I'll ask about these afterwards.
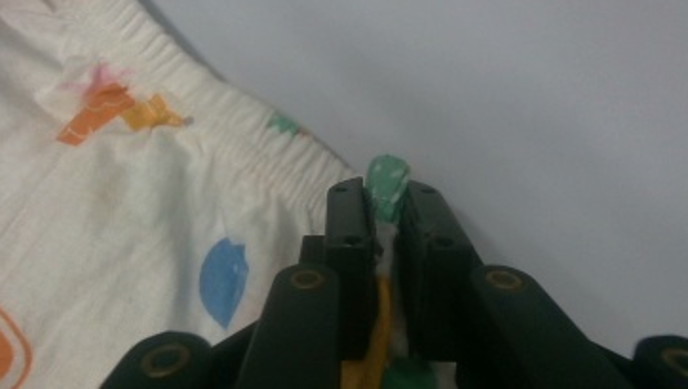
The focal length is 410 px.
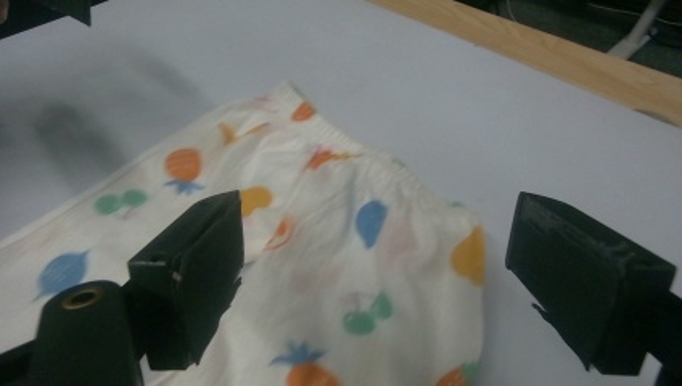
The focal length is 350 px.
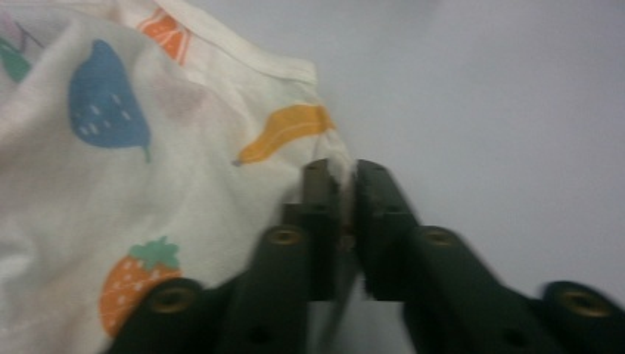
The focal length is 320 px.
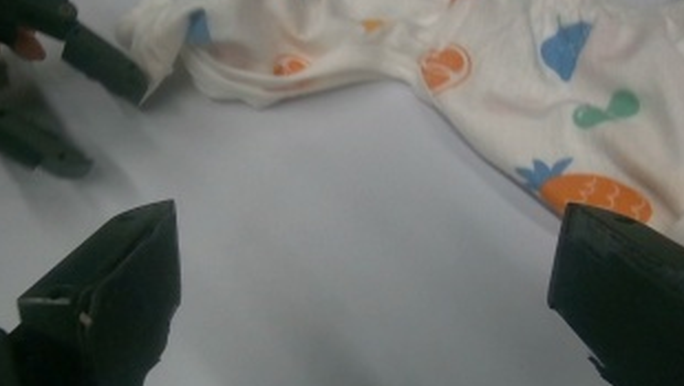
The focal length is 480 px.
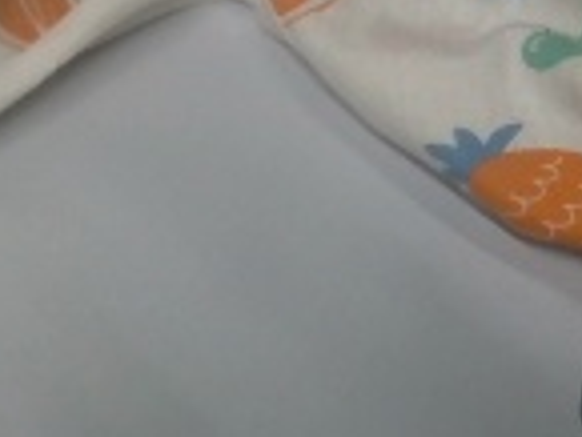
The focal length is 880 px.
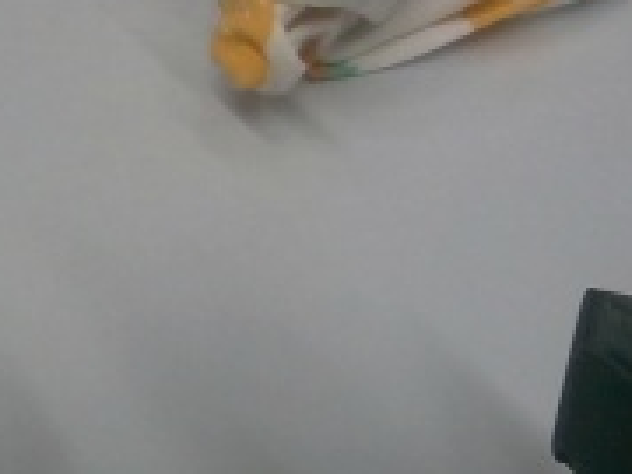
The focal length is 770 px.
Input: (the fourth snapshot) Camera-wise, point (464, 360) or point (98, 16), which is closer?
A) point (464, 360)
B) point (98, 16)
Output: A
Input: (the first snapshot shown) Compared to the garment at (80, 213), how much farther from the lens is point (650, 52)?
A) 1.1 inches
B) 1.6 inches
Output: B
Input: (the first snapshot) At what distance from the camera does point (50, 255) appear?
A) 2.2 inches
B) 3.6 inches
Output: B
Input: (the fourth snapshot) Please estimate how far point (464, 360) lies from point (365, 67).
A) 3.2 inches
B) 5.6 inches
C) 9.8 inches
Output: B
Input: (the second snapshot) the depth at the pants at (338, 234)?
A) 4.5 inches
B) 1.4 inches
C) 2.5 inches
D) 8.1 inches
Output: D
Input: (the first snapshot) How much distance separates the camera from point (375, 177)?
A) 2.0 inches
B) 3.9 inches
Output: B
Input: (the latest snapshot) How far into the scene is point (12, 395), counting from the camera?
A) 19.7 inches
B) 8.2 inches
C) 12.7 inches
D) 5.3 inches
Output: D
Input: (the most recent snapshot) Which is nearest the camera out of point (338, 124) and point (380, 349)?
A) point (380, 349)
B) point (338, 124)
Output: A
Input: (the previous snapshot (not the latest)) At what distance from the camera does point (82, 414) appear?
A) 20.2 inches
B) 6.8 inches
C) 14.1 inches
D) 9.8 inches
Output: B
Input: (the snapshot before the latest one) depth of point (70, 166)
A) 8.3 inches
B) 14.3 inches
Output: A
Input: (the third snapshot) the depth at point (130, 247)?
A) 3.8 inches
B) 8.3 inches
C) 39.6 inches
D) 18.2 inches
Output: A
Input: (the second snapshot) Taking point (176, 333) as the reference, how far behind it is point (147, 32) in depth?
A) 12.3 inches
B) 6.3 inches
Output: A
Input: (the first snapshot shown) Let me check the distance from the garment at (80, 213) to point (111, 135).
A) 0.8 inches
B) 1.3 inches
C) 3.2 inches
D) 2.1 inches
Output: A
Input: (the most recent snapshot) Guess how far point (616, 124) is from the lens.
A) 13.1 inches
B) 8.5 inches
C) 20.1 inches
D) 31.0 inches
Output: B
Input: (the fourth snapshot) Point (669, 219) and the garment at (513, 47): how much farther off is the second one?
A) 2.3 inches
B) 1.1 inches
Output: A
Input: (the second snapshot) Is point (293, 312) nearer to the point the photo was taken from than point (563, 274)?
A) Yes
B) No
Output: B
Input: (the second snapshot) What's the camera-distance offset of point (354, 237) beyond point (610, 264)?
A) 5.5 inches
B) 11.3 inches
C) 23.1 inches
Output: A
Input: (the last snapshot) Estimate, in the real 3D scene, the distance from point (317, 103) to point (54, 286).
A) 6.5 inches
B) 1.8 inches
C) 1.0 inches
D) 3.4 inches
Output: D
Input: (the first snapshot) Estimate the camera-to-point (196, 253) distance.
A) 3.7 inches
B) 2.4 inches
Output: A
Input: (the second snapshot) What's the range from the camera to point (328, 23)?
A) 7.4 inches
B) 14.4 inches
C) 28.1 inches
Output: B
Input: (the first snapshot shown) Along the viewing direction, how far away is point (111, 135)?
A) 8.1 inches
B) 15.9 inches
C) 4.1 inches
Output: C
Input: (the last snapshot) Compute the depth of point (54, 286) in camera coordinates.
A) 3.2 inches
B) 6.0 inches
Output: B
